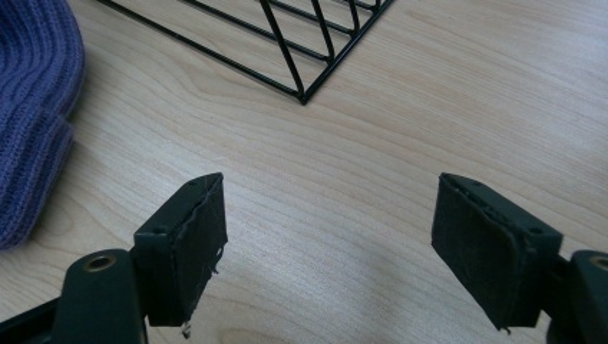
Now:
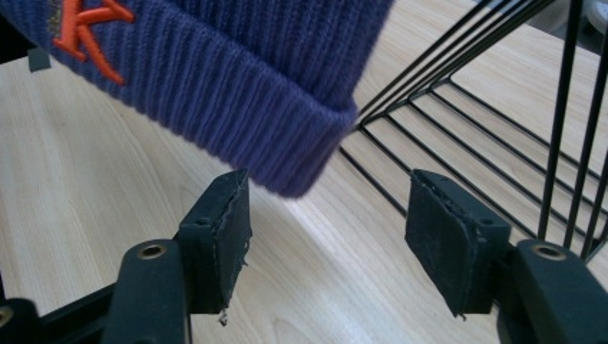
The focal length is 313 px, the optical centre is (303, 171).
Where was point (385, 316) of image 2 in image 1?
[152, 137]
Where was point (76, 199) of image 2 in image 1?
out of view
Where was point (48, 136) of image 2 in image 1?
out of view
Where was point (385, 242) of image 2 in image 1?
[152, 70]
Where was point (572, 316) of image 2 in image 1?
on the gripper
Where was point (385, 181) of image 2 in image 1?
[153, 14]
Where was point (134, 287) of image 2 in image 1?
on the gripper
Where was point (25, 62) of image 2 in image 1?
out of view
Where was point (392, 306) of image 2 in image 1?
[161, 125]
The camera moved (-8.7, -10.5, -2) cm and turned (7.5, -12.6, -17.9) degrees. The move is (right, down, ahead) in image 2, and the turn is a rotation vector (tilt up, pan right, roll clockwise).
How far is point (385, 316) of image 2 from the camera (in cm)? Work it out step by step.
In image 1: (152, 137)
Lens distortion: small
Corrected for the turn = (152, 137) rotated by (-7.5, 12.6, 17.9) degrees = (240, 148)
Parallax in y = 148 - 316 = -168 px
Pixels from centre = 148 - 171 = -23 px
Depth = (focal length · move down - pixels from centre · move ahead) / parallax = (313 · (-10.5) - (-23) · (-2)) / (-168) = (-3286.5 - 46) / (-168) = -3332.5 / (-168) = 19.8 cm
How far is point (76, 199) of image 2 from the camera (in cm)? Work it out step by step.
In image 1: out of view, so can't triangulate
Depth by eye ≈ 25.1 cm
